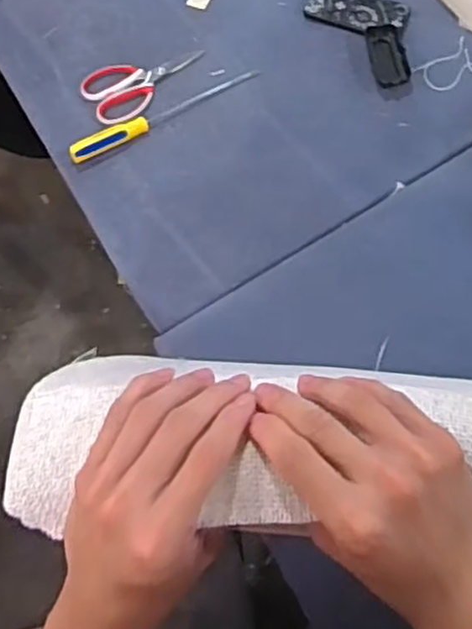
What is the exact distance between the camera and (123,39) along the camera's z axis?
1008mm

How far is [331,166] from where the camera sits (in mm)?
930

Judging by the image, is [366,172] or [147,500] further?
[366,172]

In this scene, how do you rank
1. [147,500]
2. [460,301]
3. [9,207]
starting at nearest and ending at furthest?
[147,500] → [460,301] → [9,207]

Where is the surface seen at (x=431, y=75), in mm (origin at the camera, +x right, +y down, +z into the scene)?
(304, -370, 979)

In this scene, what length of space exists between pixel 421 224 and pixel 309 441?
0.597 meters

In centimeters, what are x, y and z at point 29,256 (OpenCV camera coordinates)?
(-53.1, -15.8, 177.7)

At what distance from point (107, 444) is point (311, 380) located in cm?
11.9

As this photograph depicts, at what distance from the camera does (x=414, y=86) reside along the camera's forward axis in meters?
0.976

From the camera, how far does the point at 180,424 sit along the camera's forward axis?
1.225ft

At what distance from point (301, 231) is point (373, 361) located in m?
0.195

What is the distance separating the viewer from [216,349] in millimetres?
873

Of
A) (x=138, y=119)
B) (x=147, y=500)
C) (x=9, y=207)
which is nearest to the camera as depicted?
(x=147, y=500)

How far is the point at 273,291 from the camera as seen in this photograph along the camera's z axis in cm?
88.6

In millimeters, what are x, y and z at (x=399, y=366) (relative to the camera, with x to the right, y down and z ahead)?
(199, 59, 832)

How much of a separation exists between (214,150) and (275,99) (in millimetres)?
126

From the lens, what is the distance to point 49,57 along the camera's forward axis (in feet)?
3.230

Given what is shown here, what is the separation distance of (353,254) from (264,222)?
129 millimetres

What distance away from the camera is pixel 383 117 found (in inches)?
37.81

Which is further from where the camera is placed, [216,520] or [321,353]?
[321,353]

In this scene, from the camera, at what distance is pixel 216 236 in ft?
2.998

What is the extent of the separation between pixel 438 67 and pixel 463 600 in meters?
0.834

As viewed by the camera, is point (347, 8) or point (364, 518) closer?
point (364, 518)
